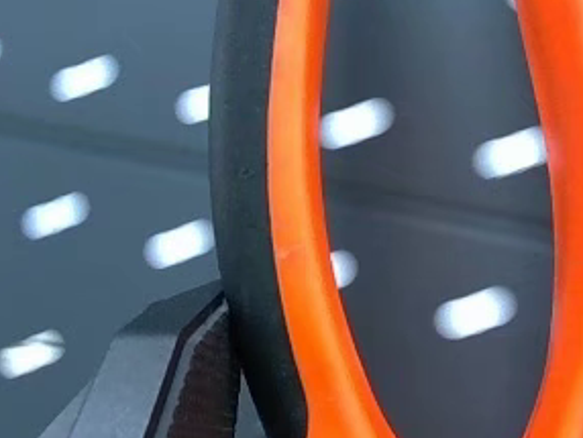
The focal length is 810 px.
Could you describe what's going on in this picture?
A hand tool's bright handles, with some black on the outer side, fill much of the close-up view. A dark gripper tip reaches in from the lower left and is right up against the tool. Behind it is a blurry grey-blue surface with rows of white marks.

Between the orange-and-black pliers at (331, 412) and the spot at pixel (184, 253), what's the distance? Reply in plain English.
My estimate is 5.9 centimetres.

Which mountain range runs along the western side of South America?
The Andes

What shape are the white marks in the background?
Elongated with rounded ends

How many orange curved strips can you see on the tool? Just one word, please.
Two

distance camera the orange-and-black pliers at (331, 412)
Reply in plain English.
The depth is 8.3 centimetres.

